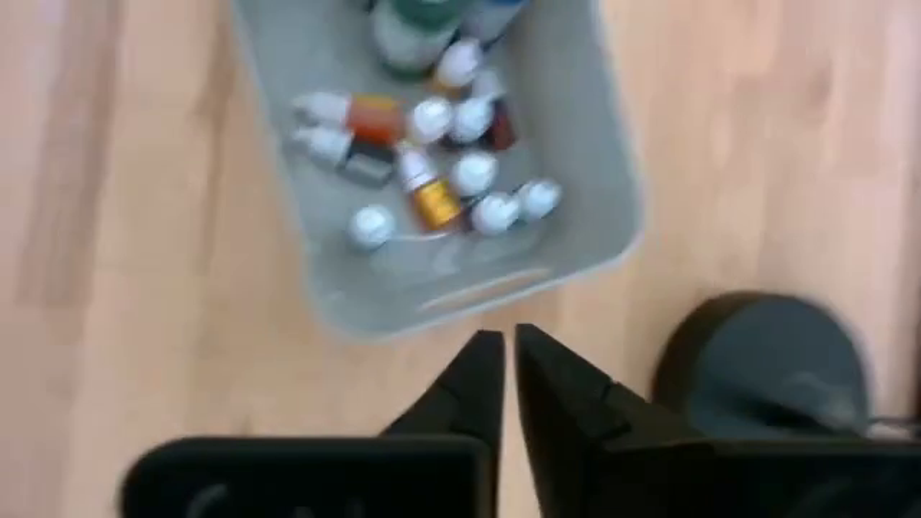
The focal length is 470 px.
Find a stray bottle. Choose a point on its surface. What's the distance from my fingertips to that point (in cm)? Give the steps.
Where the fingertips would meet: pixel (509, 338), depth ≈ 10.9 cm
Stray bottle: pixel (369, 114), depth ≈ 22.8 cm
Forward = object depth − fingertip depth = 22.8 − 10.9 = 11.9 cm
Right of the fingertips ≈ -5.6 cm
Down from the fingertips ≈ -8.8 cm
Distance = √(forward² + right² + down²) = √(11.9² + (-5.6)² + (-8.8)²) = 15.8 cm
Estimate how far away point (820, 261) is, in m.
0.320
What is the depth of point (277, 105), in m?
0.226
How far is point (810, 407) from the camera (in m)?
0.282
